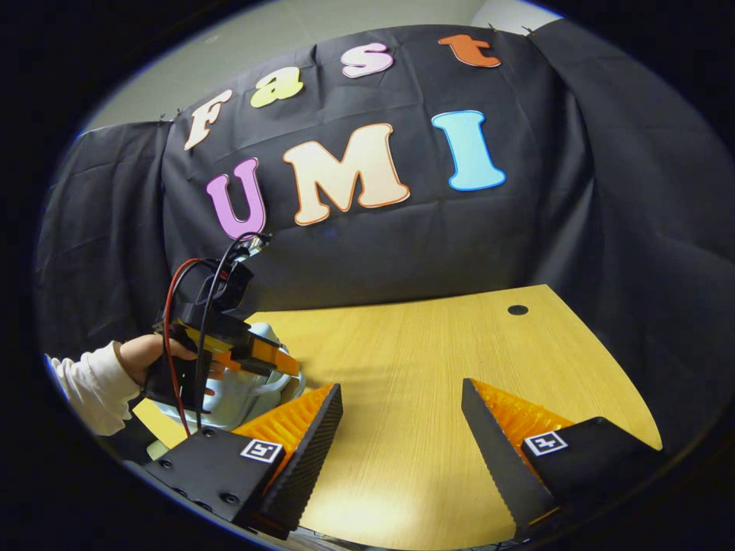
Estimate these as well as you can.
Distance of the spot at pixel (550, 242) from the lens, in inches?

25.6 in

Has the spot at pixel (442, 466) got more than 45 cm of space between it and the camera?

No

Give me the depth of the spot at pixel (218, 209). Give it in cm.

82.4 cm

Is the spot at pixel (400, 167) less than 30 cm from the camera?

No

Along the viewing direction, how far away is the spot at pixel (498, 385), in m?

0.359 m

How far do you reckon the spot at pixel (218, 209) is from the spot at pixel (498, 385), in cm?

109.5 cm

